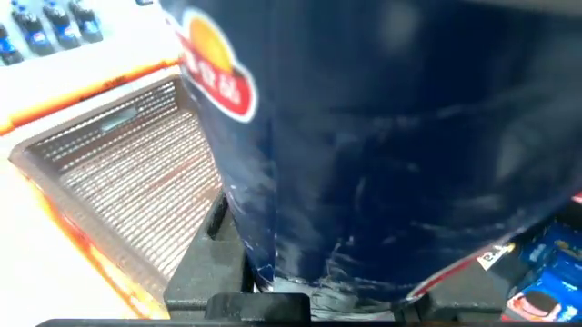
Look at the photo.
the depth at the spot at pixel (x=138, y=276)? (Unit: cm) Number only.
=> 40.4
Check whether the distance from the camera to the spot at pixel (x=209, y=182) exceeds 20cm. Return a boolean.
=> true
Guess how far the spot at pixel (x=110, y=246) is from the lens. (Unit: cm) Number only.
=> 42.6
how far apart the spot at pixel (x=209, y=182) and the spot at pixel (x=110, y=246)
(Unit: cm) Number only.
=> 18.2
